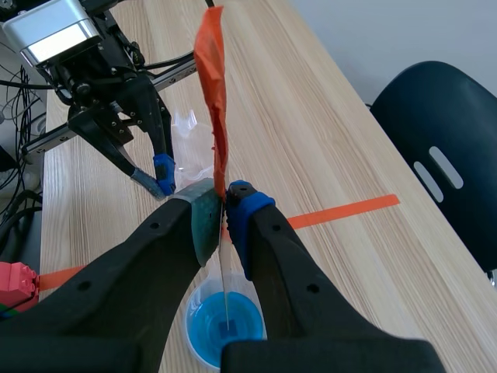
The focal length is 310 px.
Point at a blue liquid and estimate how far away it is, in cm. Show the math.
Position in the image: (210, 334)
Edges: (193, 346), (254, 304)
Size in the image = sqrt((254 - 193)**2 + (346 - 304)**2) = 74 px
True size ~ 8.1 cm
Distance = focal length * true size / size in the image = 310 * 8.1 / 74 = 33.9 cm
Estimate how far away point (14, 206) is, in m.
0.65
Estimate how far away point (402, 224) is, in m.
0.49
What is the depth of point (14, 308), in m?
0.35
